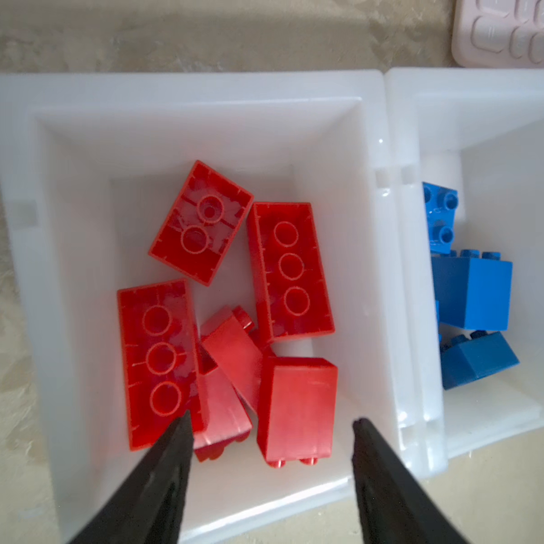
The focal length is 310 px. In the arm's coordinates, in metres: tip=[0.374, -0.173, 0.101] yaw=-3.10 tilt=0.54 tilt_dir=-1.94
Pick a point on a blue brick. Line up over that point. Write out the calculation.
Blue brick: at (471, 280)
Going straight down, the gripper lands at: (245, 381)
Offset right in the picture: about 0.129 m
Offset up in the picture: about 0.044 m
Picture right, in the arm's axes = (cos(yaw), sin(yaw)) = (cos(-3.10), sin(-3.10)) = (-0.999, -0.042)
Picture up, in the arm's axes = (-sin(yaw), cos(yaw)) = (0.042, -0.999)
Move = offset right * picture right + offset up * picture up = 0.129 * (-0.999, -0.042) + 0.044 * (0.042, -0.999) = (-0.127, -0.049) m
Target = tip + move = (0.374, -0.173) + (-0.127, -0.049) = (0.247, -0.222) m
Distance to move = sqrt((-0.127)^2 + (-0.049)^2) = 0.136 m
Already lined up (within 0.02 m)? 0.136 >= 0.02, so no
